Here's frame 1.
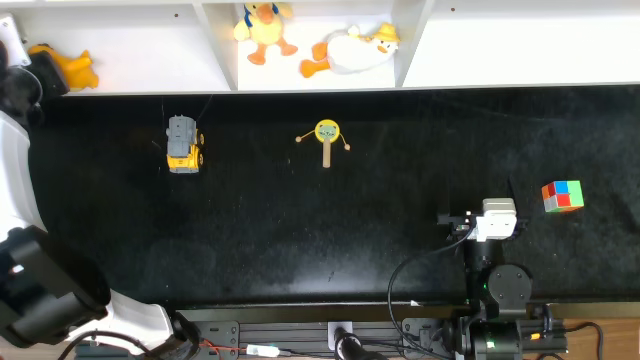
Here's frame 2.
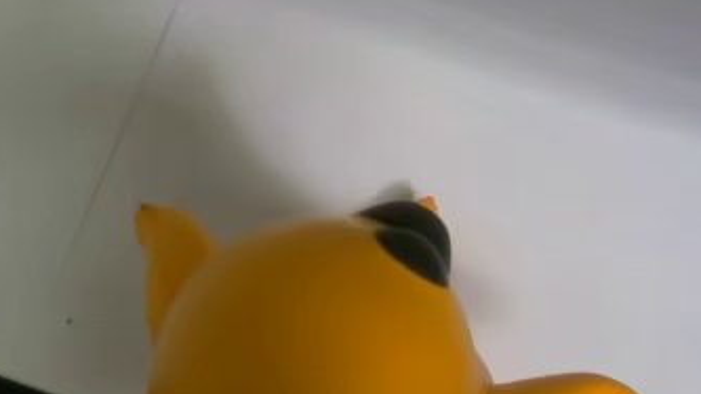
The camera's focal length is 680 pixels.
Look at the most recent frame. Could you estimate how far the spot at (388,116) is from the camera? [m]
0.212 m
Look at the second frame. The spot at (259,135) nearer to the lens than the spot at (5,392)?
No
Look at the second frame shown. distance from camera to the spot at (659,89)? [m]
0.230 m
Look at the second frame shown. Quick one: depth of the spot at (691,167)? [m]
0.221 m
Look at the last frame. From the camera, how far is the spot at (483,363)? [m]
0.188 m
